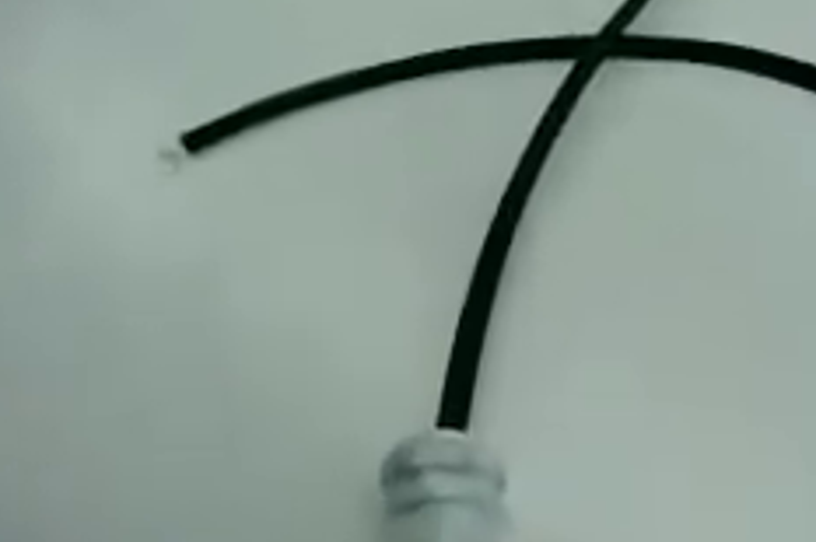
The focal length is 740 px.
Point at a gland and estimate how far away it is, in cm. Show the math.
Pixel: (439, 501)
Edge pixels: (379, 521), (506, 521)
Span in the image = 506 - 379 = 127 px
Actual span ≈ 2.3 cm
Distance from the camera = focal length · actual span / span in the image = 740 · 2.3 / 127 = 13.4 cm
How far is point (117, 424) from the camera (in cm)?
15.8
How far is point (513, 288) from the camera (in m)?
0.172
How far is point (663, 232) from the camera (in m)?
0.179
